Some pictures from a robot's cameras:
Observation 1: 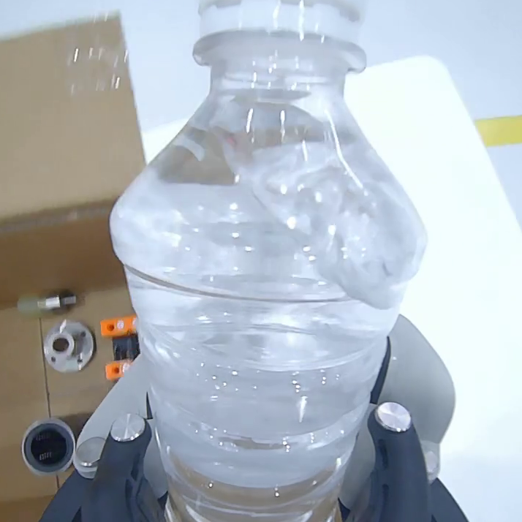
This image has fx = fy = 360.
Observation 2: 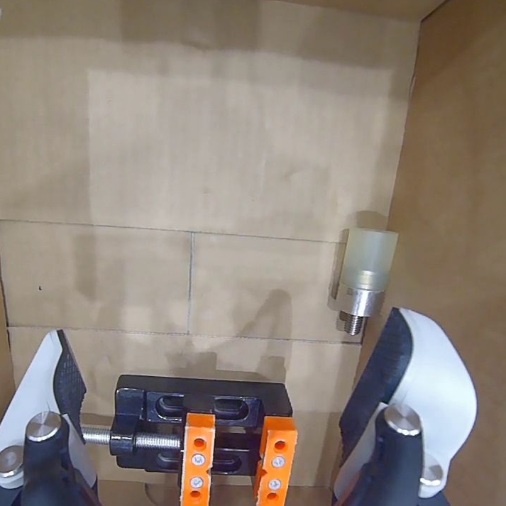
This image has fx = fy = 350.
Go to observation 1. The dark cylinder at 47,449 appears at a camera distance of 0.353 m.
